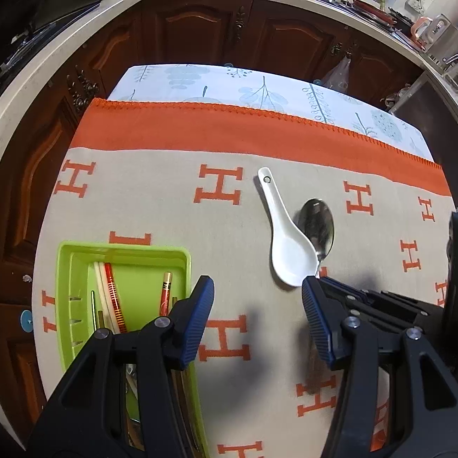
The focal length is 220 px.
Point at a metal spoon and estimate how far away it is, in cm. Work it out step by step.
Pixel: (317, 225)
Endpoints: (304, 204), (332, 246)
Size in pixels = sqrt((332 - 304)^2 + (246 - 204)^2) = 50 px
True size: about 5.2 cm
Depth = focal length * true size / size in pixels = 220 * 5.2 / 50 = 22.9 cm
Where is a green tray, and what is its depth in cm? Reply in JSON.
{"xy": [123, 254], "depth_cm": 14.5}
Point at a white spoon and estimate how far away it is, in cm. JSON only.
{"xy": [286, 242], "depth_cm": 20.9}
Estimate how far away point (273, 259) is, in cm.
19.9
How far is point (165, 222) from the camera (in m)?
0.19
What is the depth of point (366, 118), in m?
0.34
